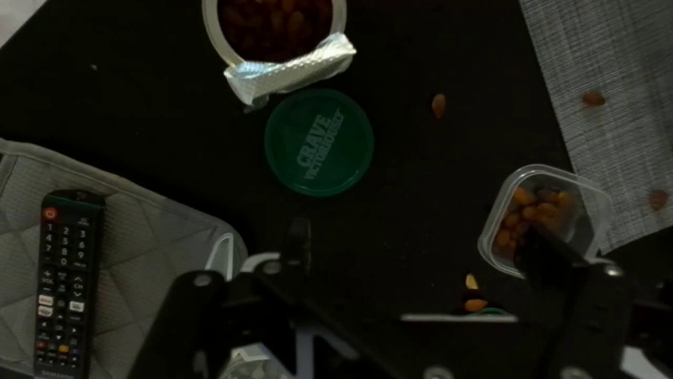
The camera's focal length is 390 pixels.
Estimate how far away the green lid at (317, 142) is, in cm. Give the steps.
Real size ≈ 8.8 cm
Edge pixels: (267, 160), (371, 125)
Size in pixels = √((371 − 267)² + (160 − 125)²) = 110 px
Distance = focal length × real size / size in pixels = 390 × 8.8 / 110 = 31.2 cm
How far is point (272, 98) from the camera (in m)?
0.304
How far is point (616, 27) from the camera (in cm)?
29.1
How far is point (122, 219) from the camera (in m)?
0.311
